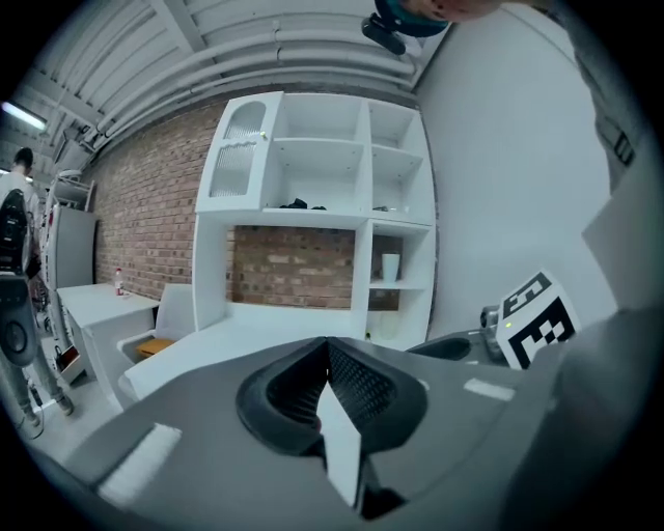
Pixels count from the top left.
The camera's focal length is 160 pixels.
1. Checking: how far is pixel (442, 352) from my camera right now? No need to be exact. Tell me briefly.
The depth at pixel (442, 352) is 16cm.
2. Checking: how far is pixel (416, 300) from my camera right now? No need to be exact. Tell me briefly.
The depth at pixel (416, 300) is 66cm.
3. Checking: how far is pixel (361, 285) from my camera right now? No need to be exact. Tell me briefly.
The depth at pixel (361, 285) is 63cm.
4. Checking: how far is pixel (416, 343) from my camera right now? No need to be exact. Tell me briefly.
The depth at pixel (416, 343) is 58cm.
